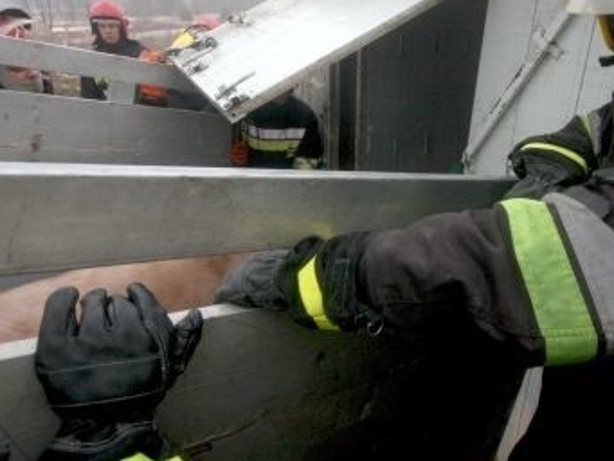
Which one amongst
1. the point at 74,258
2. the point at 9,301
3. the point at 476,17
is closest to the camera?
the point at 74,258

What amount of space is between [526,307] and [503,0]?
208cm

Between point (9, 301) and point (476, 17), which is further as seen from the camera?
point (476, 17)

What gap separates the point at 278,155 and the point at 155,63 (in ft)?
3.53

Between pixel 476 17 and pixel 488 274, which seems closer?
pixel 488 274

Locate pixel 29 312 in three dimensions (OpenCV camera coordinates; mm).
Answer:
(-862, 252, 1766)

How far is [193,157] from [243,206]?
115 inches

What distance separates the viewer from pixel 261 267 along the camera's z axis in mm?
1226

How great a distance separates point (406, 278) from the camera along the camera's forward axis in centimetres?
94

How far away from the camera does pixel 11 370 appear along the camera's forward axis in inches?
41.3

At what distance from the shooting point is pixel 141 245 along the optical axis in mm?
1081

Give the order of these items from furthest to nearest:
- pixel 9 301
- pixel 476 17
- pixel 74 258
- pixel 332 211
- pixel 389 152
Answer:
1. pixel 389 152
2. pixel 476 17
3. pixel 9 301
4. pixel 332 211
5. pixel 74 258

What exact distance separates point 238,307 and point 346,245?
330mm

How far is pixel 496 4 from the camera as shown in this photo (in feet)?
7.87

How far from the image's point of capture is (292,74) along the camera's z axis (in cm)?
234

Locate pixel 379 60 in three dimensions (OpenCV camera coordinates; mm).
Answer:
(567, -1323, 3792)

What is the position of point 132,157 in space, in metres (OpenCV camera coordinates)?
(-1.19, -0.52, 3.71)

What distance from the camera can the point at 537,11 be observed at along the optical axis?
2107 mm

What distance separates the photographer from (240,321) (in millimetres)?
1226

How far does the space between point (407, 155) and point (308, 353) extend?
2.98 meters

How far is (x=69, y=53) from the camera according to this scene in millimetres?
3220

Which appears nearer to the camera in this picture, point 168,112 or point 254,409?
point 254,409

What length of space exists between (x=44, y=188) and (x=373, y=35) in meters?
1.81
